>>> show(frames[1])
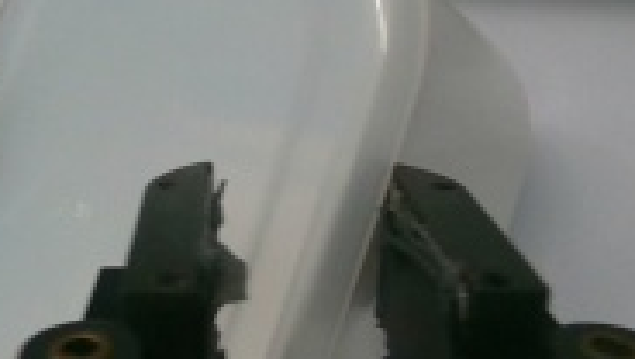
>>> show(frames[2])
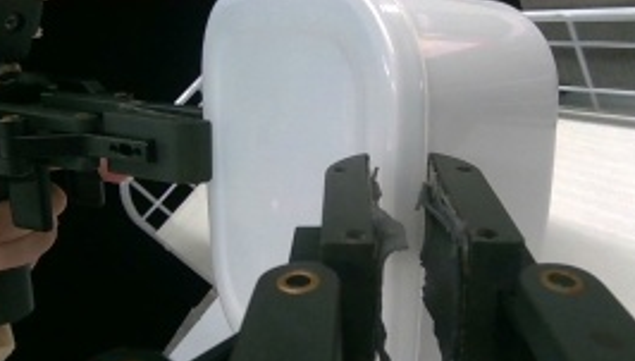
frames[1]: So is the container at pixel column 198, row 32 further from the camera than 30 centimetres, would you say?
No.
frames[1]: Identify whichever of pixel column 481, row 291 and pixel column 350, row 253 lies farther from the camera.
Pixel column 350, row 253 lies farther out.
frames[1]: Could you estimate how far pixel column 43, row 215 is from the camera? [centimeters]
About 15.3 centimetres.
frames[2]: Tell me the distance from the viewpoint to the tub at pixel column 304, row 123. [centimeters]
The camera is 16.1 centimetres from the tub at pixel column 304, row 123.
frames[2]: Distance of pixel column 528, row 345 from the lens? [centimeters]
Pixel column 528, row 345 sits about 6.5 centimetres away.
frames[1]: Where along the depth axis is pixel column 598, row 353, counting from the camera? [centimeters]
The camera is 7.2 centimetres from pixel column 598, row 353.
